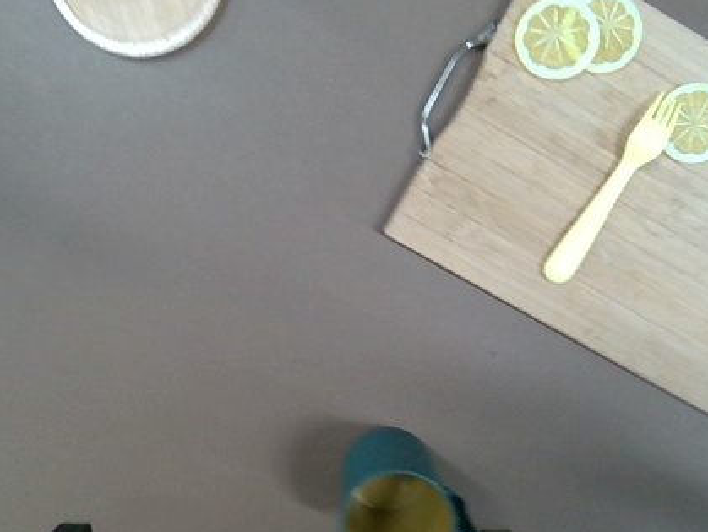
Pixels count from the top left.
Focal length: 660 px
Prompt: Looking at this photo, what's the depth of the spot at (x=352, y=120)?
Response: 52 cm.

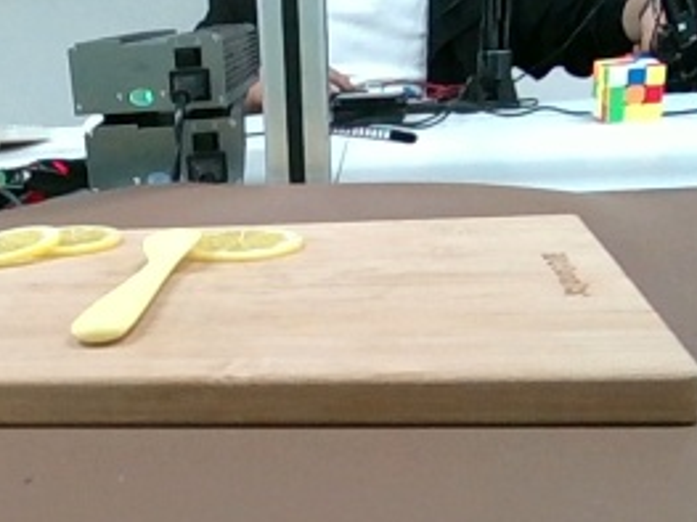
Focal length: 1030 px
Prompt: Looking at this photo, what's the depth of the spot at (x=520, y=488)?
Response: 28 cm.

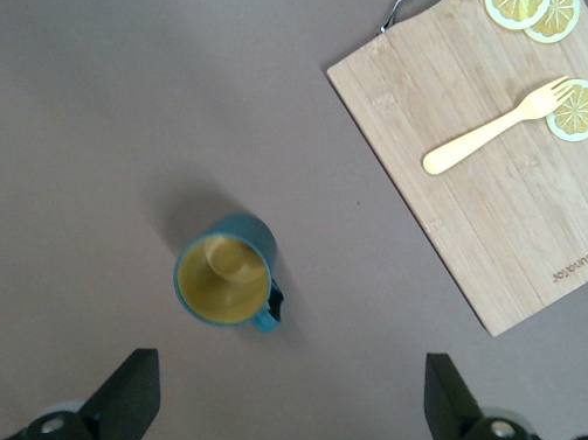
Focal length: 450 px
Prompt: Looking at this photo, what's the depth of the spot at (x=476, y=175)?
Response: 44 cm.

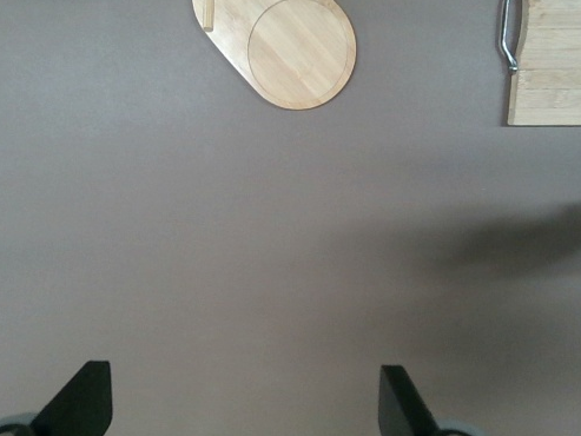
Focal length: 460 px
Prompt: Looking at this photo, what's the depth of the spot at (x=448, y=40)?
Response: 55 cm.

